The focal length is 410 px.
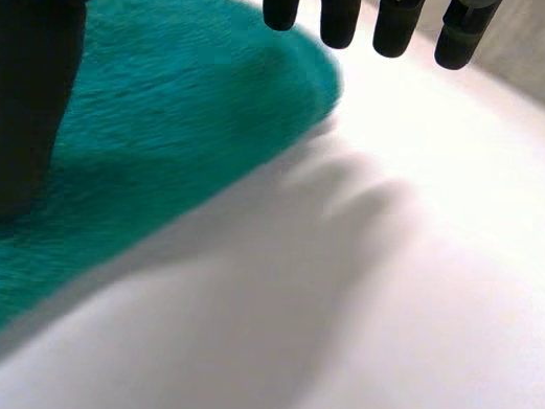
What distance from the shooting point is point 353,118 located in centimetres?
28.0

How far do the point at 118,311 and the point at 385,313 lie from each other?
9.7cm

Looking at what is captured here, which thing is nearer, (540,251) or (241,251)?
(241,251)

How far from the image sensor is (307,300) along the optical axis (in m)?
0.150

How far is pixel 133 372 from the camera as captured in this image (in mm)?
110

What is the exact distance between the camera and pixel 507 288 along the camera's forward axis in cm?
20.0

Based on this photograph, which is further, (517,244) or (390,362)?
(517,244)

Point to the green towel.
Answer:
[172,105]

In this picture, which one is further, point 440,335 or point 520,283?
point 520,283

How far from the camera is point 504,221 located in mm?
248

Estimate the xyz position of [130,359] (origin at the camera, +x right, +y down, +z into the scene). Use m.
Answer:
(-0.039, 0.042, 0.112)

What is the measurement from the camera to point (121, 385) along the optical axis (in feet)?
0.351

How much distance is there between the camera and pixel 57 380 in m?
0.102

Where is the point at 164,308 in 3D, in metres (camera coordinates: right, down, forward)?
(-0.033, 0.032, 0.127)

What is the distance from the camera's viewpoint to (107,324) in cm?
11.7

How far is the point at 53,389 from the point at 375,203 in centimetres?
16.1

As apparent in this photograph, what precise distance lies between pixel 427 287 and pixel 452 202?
0.083 m

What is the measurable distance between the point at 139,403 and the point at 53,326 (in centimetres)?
3.2
